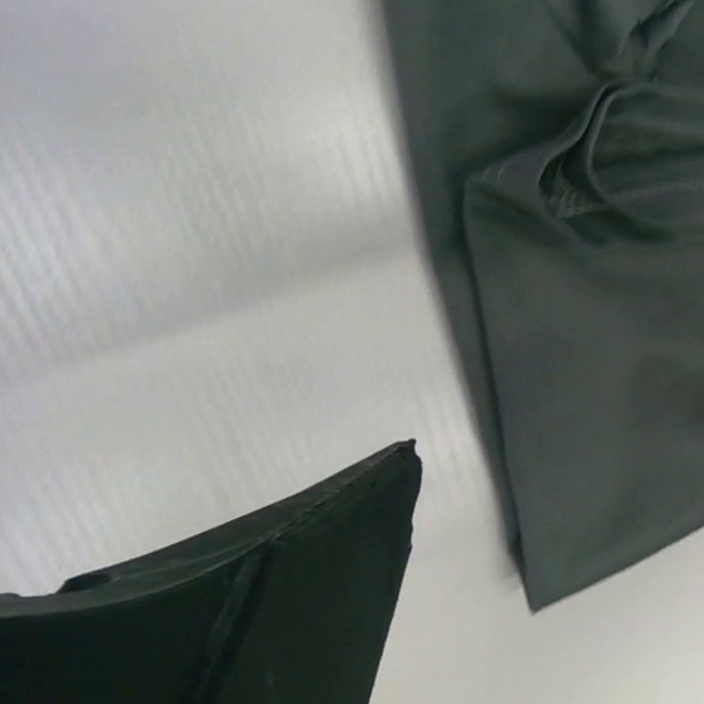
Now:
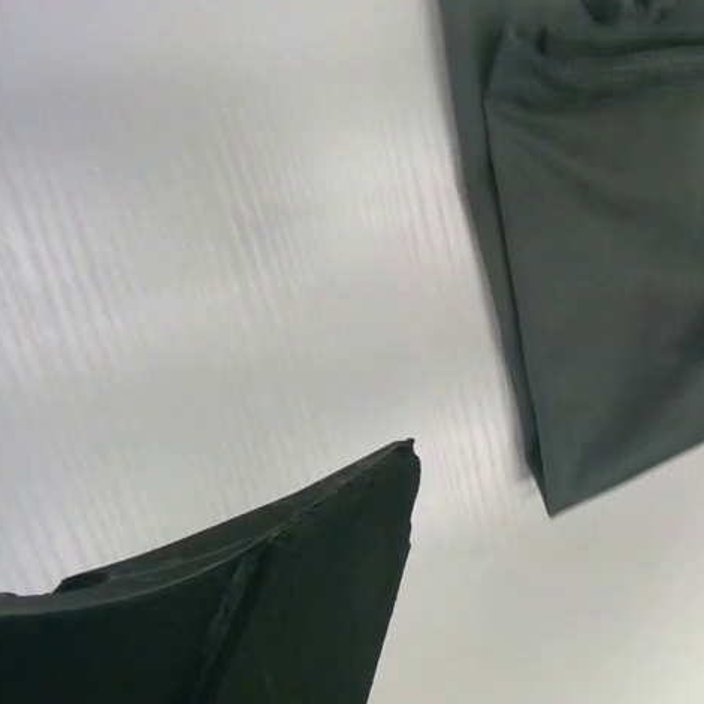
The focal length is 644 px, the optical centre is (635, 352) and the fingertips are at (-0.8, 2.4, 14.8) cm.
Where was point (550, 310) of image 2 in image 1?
[533, 395]
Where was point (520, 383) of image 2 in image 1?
[500, 477]
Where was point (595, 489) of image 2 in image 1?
[585, 581]
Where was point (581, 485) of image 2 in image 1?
[569, 577]
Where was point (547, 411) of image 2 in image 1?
[531, 508]
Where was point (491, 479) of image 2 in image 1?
[467, 578]
